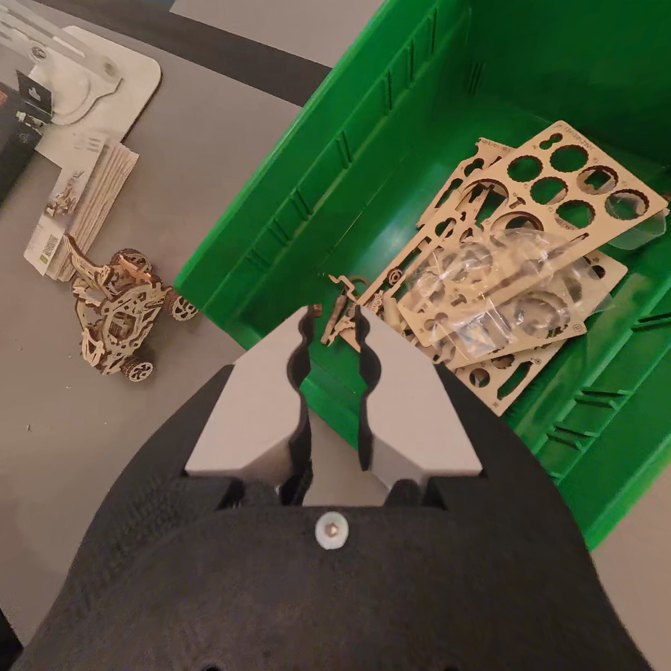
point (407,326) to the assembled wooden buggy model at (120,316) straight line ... 24.4cm
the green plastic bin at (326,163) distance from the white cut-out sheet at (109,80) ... 34.7cm
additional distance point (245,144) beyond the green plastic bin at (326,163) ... 10.6cm
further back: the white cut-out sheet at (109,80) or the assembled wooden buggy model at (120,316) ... the white cut-out sheet
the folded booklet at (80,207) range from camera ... 30.0cm
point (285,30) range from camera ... 29.9cm
